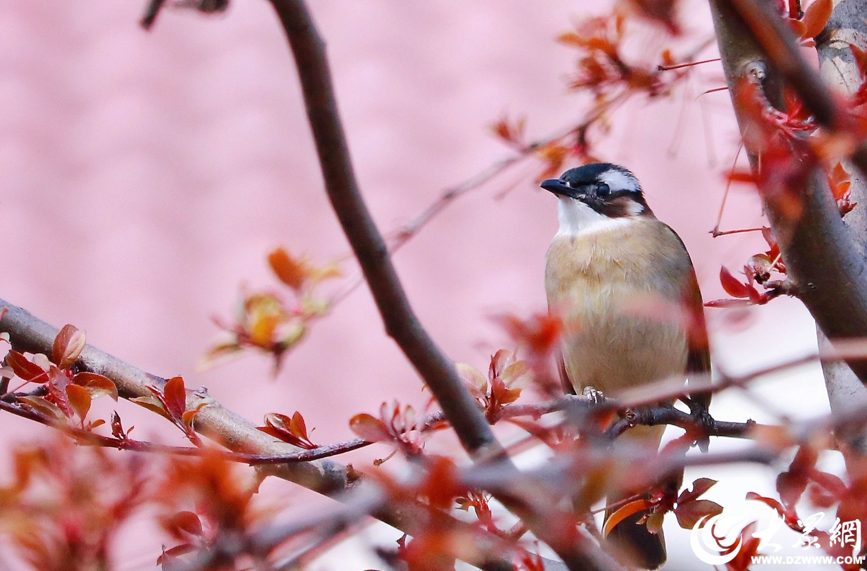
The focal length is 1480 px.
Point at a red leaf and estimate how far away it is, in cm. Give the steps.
Position in the image: (288, 429)
Edge pixels: (265, 418), (315, 444)
Size in the image = sqrt((315 - 265)^2 + (444 - 418)^2) = 56 px
Actual size: about 2.5 cm
Depth = focal length * actual size / size in the image = 1480 * 2.5 / 56 = 66.1 cm
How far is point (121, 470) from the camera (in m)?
0.522
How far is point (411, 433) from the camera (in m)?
0.603
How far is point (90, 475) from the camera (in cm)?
51.6
